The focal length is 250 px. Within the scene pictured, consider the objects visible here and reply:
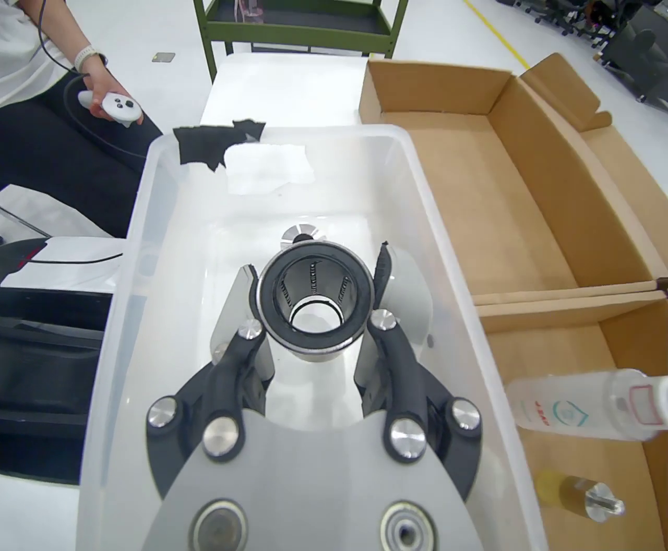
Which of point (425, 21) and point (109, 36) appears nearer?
point (109, 36)

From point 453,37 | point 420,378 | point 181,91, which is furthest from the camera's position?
point 453,37

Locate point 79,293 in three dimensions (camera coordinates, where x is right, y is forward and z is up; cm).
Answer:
(-46.9, 45.2, -5.3)

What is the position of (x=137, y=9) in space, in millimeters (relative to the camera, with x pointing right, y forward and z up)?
(-1499, 1761, 2052)

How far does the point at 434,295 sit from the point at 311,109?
1.079 feet

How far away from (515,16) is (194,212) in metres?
3.929

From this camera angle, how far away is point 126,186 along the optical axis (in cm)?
53.5

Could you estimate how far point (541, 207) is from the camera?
286 mm

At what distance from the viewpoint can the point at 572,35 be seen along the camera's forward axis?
2.313 m

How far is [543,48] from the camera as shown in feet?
6.460

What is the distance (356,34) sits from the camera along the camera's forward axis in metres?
0.785

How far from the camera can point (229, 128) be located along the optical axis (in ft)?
0.586

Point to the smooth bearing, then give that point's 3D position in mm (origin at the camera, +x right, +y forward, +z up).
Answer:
(313, 351), at (-5, 95, -33)

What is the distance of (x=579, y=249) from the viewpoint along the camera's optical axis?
0.803 ft

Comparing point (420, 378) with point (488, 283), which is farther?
point (488, 283)

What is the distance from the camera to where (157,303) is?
16.5 centimetres

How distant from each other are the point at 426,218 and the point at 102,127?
2.258 ft

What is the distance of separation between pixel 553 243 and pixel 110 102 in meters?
0.770
